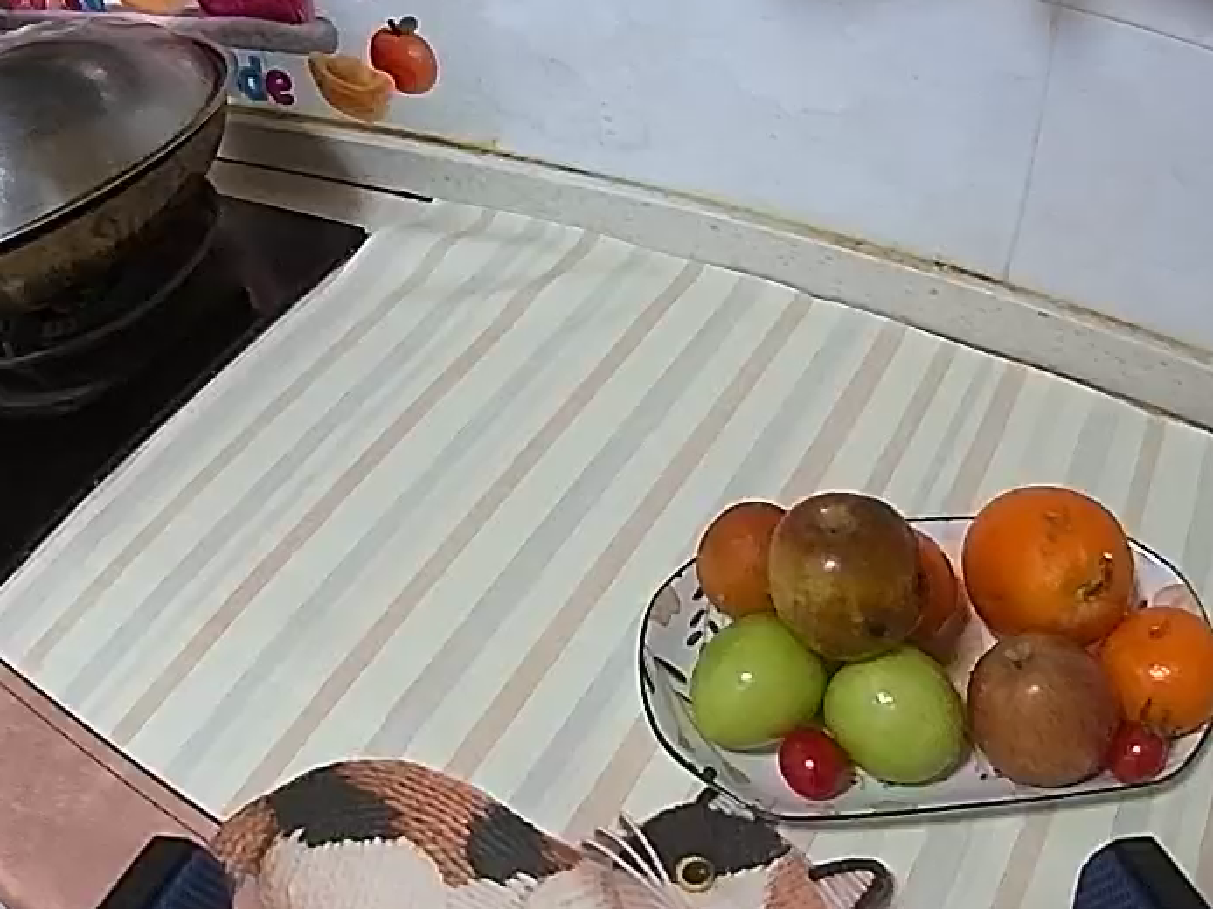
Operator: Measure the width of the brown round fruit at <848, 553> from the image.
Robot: 6.0cm
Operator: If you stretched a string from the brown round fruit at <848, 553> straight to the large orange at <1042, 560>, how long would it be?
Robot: 9.8cm
